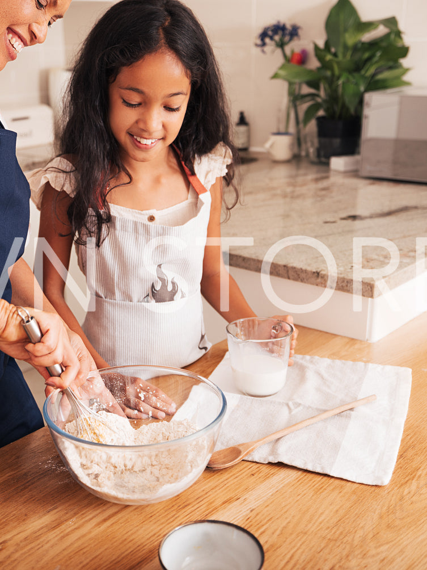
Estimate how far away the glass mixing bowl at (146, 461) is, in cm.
67.8
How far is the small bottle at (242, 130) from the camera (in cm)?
262.0
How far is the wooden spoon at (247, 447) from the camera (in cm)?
78.0
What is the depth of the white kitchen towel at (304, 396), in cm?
87.9
